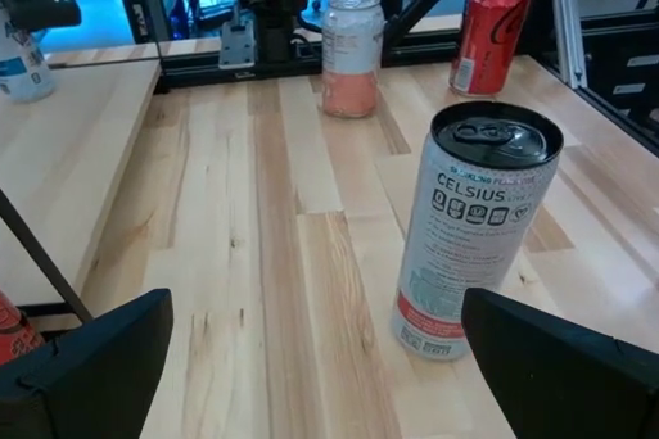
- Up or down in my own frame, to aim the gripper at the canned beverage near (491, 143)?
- You'd move up.
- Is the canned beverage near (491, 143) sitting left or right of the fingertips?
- Right, as far as I can tell.
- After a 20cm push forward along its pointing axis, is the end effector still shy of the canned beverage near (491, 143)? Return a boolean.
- false
